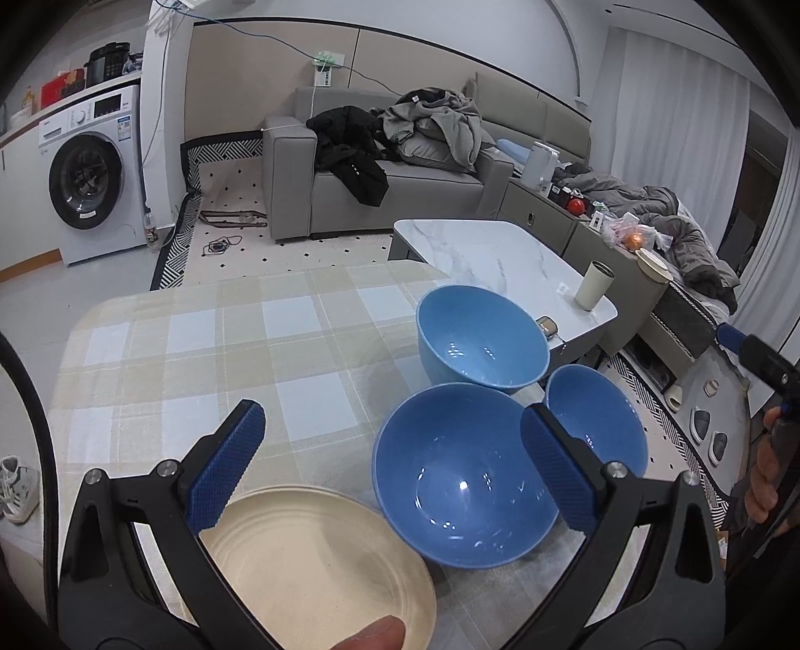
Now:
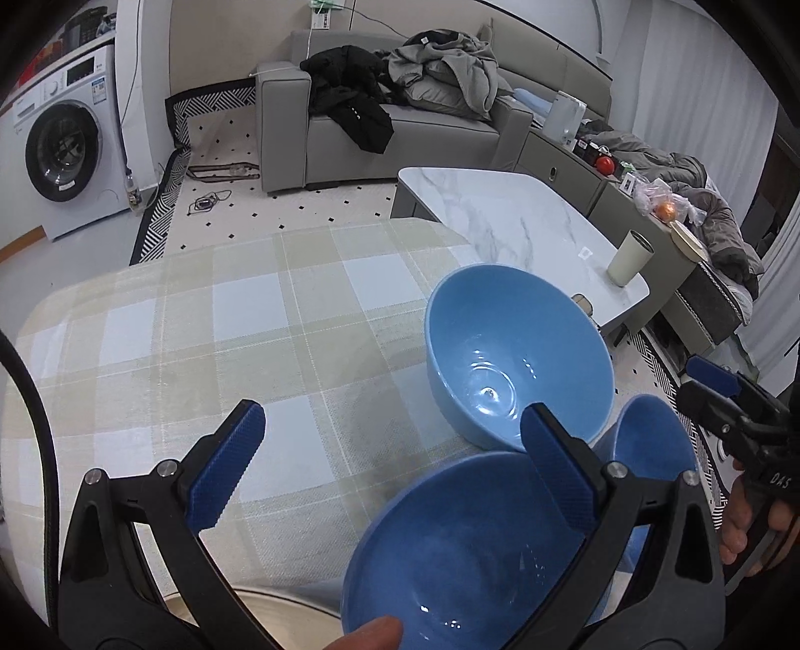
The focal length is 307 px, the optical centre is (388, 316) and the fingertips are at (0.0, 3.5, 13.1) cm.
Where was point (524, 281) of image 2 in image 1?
[488, 298]
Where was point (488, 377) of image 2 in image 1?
[462, 359]
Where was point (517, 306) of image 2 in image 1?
[483, 316]
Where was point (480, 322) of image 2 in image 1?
[458, 324]
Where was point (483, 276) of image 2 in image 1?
[456, 293]
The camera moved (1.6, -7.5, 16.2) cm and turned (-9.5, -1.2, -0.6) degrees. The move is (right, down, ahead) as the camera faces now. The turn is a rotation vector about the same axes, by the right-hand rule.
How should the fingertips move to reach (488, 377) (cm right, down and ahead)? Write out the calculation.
In image 1: (462, 359)
Lens distortion: small
With the camera's turn undone = (462, 359) rotated by (9.5, 1.2, 0.6) degrees = (468, 309)
Shift in y = 309 - 377 = -68 px
Pixels from centre = 309 - 316 = -7 px
Depth = (focal length × move down - pixels from centre × move ahead) / shift = (307 × (-7.5) - (-7) × 16.2) / (-68) = (-2302.5 - (-113.4)) / (-68) = -2189.1 / (-68) = 32.2 cm
Right of the camera ≈ 11.1 cm
Down from the camera ≈ 6.8 cm
From the fingertips = (right, down, depth) - fingertips = (11.1, 6.8, 32.2) - (0.0, 3.5, 13.1) = (11.1, 3.3, 19.1) cm
Between the fingers? no
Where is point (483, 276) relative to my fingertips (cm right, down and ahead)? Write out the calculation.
In image 1: (456, 293)
Lens distortion: small
With the camera's turn undone = (456, 293) rotated by (9.5, 1.2, 0.6) degrees = (465, 241)
Shift in y = 241 - 276 = -35 px
Pixels from centre = 241 - 316 = -75 px
Depth = (focal length × move down - pixels from centre × move ahead) / shift = (307 × (-7.5) - (-75) × 16.2) / (-35) = (-2302.5 - (-1215)) / (-35) = -1087.5 / (-35) = 31.1 cm
Right of the camera ≈ 10.1 cm
Down from the camera ≈ -4.1 cm
From the fingertips = (right, down, depth) - fingertips = (10.1, -4.1, 31.1) - (0.0, 3.5, 13.1) = (10.1, -7.6, 18.0) cm
Between the fingers? no
